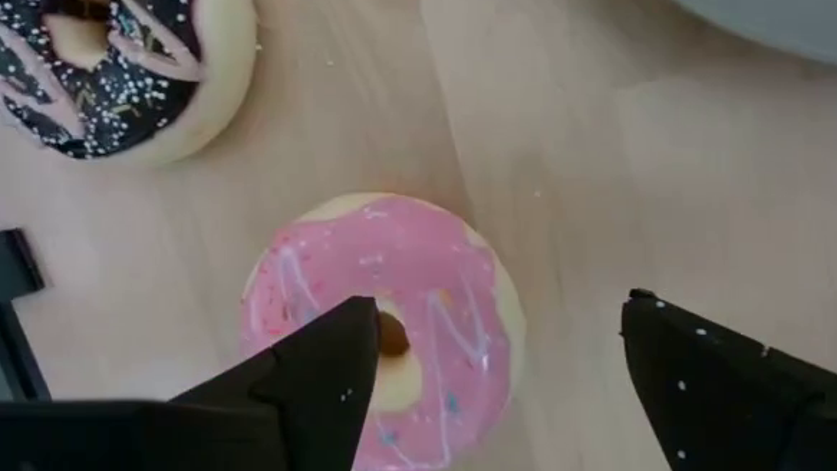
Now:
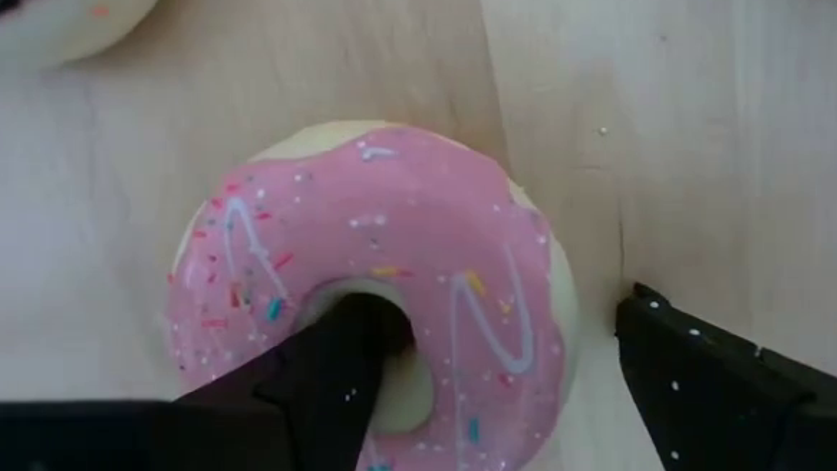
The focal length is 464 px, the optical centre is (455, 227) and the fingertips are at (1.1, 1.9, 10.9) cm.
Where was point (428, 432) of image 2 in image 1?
[420, 407]
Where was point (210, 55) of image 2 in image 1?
[269, 150]
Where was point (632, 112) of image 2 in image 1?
[555, 177]
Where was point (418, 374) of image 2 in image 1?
[411, 363]
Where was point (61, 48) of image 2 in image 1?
[171, 155]
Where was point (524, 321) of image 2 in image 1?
[478, 323]
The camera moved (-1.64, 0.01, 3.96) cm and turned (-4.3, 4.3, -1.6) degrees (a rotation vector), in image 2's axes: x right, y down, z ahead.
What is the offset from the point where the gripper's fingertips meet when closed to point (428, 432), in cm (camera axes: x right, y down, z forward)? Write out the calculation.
Match in image 1: (420, 407)
Lens distortion: small
Without the rotation = (420, 407) rotated by (4.3, -4.3, 1.6) degrees = (382, 368)
Parallax in y = 368 - 432 = -64 px
Pixels from centre = 368 - 227 = 141 px
Depth = (focal length * move down - pixels from centre * move ahead) / parallax = (464 * 0.01 - 141 * 3.96) / (-64) = (4.64 - 558.36) / (-64) = -553.72 / (-64) = 8.7 cm
Right of the camera = (x - centre x) * depth / focal length = (428 - 455) * 8.7 / 464 = -0.5 cm
Down from the camera = (y - centre y) * depth / focal length = (432 - 227) * 8.7 / 464 = 3.8 cm
Offset = (right, down, depth) - fingertips = (-0.5, 3.8, 8.7) - (1.1, 1.9, 10.9) = (-1.6, 1.9, -2.2) cm
Is that point where the fingertips would close? maybe
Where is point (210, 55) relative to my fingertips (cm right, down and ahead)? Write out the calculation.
Match in image 1: (269, 150)
Lens distortion: small
Without the rotation = (269, 150) rotated by (4.3, -4.3, 1.6) degrees = (227, 104)
Parallax in y = 104 - 55 = 49 px
Pixels from centre = 104 - 227 = -123 px
Depth = (focal length * move down - pixels from centre * move ahead) / parallax = (464 * 0.01 - (-123) * 3.96) / 49 = (4.64 - (-487.08)) / 49 = 491.72 / 49 = 10.0 cm
Right of the camera ~ -5.4 cm
Down from the camera ~ -3.8 cm
Offset = (right, down, depth) - fingertips = (-5.4, -3.8, 10.0) - (1.1, 1.9, 10.9) = (-6.5, -5.7, -0.9) cm
Is that point where the fingertips would close? no
